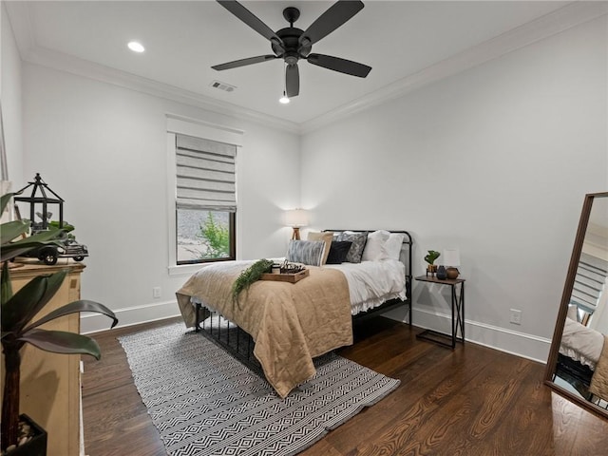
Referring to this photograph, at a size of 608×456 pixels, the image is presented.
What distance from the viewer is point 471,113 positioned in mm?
3105

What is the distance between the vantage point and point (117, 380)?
89.9 inches

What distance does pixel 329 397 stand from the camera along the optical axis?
2.05 metres

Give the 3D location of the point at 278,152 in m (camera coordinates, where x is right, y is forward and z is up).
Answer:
(-0.43, 5.03, 1.30)

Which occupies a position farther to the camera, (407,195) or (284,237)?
(284,237)

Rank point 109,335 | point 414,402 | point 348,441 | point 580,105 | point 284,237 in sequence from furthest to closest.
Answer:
1. point 284,237
2. point 109,335
3. point 580,105
4. point 414,402
5. point 348,441

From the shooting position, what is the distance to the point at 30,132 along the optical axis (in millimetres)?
2977

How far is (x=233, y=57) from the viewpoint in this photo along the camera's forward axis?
312cm

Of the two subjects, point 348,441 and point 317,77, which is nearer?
point 348,441

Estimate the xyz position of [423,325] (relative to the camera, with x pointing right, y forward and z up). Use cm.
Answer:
(142, 348, -116)

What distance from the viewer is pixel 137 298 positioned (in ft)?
11.8

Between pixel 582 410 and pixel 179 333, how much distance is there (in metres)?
3.47

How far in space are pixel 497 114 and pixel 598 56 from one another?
760 millimetres

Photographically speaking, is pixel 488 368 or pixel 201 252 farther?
pixel 201 252

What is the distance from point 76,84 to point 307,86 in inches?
103

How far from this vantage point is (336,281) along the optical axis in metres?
2.61

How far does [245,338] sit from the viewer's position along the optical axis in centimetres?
307

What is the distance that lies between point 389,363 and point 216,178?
3292mm

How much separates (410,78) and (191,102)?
2.87m

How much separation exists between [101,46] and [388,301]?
3979 mm

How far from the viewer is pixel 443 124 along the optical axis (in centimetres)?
335

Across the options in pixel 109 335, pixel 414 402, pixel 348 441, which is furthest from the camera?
pixel 109 335

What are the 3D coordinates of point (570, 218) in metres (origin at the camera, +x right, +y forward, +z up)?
(2.26, 2.48, 0.08)
